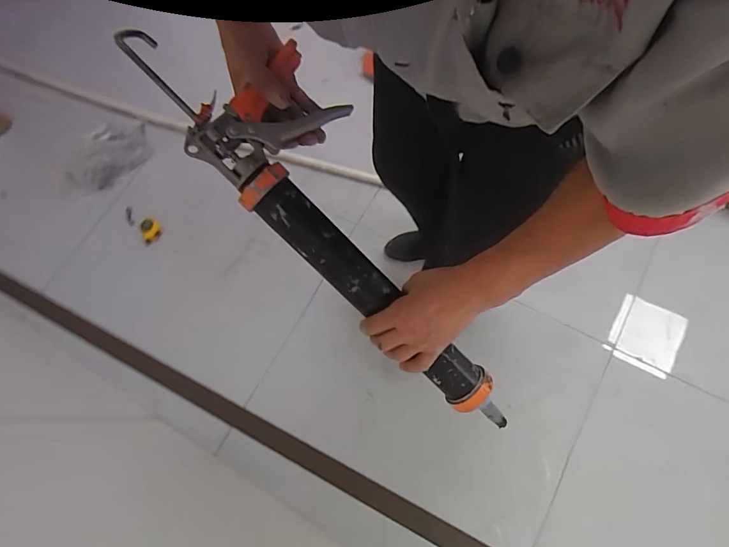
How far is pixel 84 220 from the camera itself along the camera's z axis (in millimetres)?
1514

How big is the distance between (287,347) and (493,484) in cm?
67.9

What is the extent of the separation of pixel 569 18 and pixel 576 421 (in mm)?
1112

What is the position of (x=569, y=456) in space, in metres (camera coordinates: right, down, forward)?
(0.525, 0.469, 1.072)

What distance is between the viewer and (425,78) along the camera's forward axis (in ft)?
1.200

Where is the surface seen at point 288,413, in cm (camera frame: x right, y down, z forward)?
(-20.9, 38.4, 115.0)

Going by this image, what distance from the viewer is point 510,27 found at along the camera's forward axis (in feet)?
0.827

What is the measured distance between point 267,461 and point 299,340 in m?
0.338

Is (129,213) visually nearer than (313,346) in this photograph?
No

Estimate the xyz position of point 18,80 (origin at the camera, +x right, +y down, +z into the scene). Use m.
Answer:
(-1.427, -0.796, 1.725)

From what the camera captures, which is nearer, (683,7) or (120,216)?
(683,7)

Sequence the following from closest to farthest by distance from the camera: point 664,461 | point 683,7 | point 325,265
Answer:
point 683,7 < point 325,265 < point 664,461

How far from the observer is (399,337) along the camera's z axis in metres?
0.458

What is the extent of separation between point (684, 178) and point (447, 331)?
0.254m

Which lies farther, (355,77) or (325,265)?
(355,77)

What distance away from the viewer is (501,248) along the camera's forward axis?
40.8 cm

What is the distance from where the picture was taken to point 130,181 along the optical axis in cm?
152.3

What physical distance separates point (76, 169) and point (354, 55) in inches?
44.08

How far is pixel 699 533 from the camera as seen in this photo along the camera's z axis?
39.01 inches

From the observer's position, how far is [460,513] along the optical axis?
106.6cm

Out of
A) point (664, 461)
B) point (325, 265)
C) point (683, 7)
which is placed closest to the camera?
point (683, 7)

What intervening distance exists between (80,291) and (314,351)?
0.849 meters

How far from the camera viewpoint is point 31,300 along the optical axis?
4.470ft
